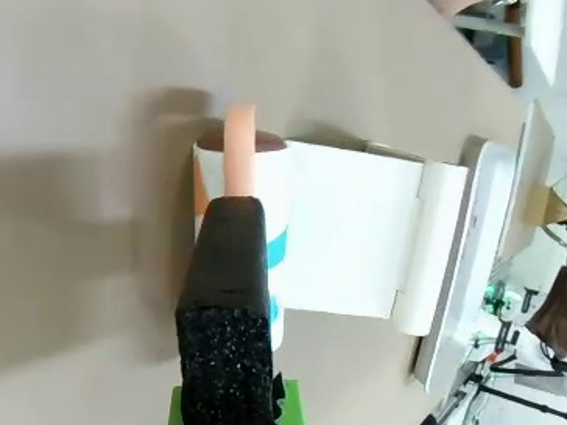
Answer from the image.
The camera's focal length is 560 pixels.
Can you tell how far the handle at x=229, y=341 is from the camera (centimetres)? approx. 11.0 centimetres
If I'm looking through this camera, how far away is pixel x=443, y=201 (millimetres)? approx. 326 millimetres
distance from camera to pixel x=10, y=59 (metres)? approx. 0.169 metres
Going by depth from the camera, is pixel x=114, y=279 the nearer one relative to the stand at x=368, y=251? yes
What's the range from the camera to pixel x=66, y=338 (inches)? approx. 8.6 inches
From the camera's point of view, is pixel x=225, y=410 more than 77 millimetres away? yes
